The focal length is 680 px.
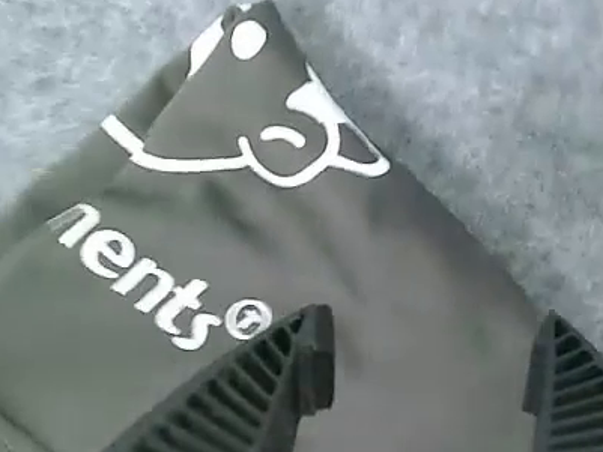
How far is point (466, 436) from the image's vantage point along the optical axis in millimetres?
197

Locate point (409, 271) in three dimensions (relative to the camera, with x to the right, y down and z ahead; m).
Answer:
(0.032, 0.013, 0.196)

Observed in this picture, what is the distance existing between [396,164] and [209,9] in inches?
2.97

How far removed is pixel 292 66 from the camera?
0.654 feet

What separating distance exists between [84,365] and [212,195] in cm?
6.5

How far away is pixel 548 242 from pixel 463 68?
0.061m

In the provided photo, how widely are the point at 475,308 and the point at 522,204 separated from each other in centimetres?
3.9

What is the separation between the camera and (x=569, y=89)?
0.671 feet

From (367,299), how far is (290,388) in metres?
0.088

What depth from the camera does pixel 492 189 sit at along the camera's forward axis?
20.9 centimetres

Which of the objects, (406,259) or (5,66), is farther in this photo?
(5,66)

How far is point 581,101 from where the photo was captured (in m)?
0.204

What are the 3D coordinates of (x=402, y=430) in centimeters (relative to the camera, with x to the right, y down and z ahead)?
(3.0, 6.1, 20.0)

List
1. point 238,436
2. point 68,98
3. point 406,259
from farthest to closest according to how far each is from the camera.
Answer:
point 68,98, point 406,259, point 238,436

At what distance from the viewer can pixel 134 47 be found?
218 millimetres

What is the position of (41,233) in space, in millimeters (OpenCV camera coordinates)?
(-78, 2, 216)

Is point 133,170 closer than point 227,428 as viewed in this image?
No

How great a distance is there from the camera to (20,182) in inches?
8.79

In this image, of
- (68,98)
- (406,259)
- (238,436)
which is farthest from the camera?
(68,98)

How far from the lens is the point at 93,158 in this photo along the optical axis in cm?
21.9

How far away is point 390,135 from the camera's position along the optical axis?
0.693 feet

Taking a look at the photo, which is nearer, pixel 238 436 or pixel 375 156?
pixel 238 436

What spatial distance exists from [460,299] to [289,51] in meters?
0.089
